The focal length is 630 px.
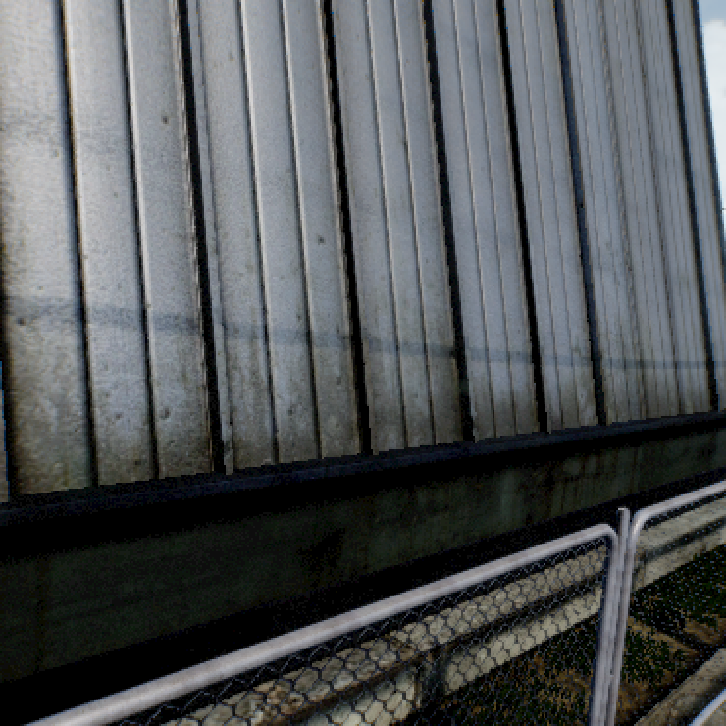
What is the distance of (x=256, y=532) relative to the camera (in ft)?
15.8

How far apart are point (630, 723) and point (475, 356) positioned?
3.78 meters

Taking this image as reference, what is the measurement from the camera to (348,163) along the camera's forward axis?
5765mm

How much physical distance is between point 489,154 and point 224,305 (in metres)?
4.21

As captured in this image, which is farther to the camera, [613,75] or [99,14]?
[613,75]

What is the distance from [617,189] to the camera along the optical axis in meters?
9.76

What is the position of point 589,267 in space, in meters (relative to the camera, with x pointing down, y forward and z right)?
(-1.28, 8.60, 3.11)

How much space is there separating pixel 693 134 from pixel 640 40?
93.6 inches

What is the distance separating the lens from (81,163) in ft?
14.0

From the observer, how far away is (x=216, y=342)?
181 inches

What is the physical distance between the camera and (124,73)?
4585 mm

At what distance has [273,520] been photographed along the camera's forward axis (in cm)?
492

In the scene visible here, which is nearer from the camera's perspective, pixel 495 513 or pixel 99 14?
pixel 99 14

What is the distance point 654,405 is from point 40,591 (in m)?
8.86

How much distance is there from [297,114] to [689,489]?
929 centimetres

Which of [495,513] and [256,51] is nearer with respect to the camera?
[256,51]

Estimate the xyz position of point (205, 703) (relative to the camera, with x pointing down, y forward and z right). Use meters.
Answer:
(2.34, 4.18, -1.08)

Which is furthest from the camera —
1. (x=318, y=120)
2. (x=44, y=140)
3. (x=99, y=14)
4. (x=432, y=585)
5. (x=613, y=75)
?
(x=613, y=75)

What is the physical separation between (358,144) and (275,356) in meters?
2.32

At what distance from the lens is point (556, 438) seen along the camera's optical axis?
7.25 metres

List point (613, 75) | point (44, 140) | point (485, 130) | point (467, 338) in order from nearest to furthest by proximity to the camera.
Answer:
point (44, 140), point (467, 338), point (485, 130), point (613, 75)

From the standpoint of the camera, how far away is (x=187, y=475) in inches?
173

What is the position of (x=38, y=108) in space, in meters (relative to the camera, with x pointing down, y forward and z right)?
(-1.59, 4.15, -2.05)
